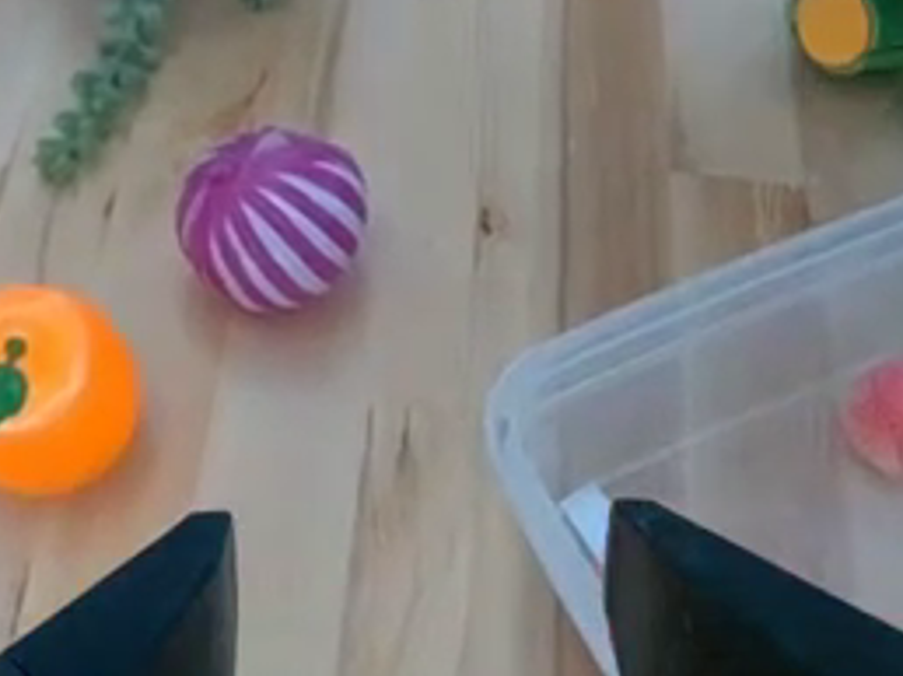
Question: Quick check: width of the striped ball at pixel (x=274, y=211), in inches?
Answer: Close to 2.1 in.

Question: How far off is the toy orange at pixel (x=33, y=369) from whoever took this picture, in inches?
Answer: About 10.8 in from the camera.

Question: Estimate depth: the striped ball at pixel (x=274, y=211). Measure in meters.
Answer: About 0.305 m from the camera.

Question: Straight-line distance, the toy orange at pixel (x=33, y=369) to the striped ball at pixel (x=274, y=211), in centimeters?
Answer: That's roughly 7.7 cm.

